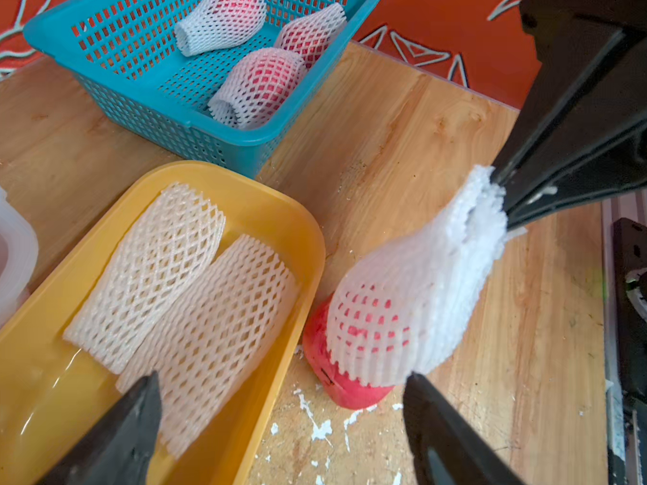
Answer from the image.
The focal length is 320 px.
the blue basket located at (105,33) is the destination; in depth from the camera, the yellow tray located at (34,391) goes farther
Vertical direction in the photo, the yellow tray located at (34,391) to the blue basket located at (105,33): up.
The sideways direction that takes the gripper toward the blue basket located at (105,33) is left.
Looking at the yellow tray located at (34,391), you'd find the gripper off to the right in this shot.
